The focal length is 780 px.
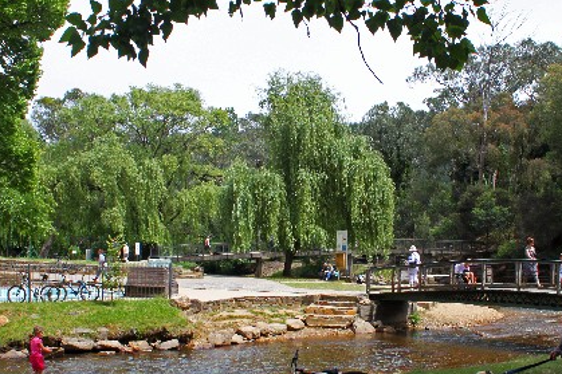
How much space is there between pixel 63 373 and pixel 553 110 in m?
38.5

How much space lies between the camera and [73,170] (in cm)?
4579

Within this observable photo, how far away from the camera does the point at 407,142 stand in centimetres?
6900

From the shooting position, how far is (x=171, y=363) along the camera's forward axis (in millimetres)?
21897

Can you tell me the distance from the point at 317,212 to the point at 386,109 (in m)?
32.9

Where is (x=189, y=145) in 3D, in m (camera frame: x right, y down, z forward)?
(-6.20, -2.81, 54.27)

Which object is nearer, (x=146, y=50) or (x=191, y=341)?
(x=146, y=50)

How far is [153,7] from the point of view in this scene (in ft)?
21.3

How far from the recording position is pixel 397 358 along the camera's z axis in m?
22.6

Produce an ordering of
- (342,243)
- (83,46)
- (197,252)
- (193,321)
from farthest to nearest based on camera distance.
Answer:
(197,252)
(342,243)
(193,321)
(83,46)

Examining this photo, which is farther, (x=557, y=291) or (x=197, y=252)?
(x=197, y=252)

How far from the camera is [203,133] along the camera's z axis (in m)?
54.7

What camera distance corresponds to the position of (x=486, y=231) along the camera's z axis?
55540mm

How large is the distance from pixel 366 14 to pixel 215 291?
1104 inches

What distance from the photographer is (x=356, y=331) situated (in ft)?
95.3

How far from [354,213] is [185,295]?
12931mm

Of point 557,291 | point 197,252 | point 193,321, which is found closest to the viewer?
point 557,291

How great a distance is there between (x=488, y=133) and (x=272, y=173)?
955 inches

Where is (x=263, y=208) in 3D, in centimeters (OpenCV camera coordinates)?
(-91, 114, 4145)

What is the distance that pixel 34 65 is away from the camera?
25.7m

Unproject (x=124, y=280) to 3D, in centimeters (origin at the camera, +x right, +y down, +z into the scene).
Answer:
(-602, 362, 3039)

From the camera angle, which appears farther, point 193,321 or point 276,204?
point 276,204

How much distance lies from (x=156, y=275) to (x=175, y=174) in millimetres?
23667
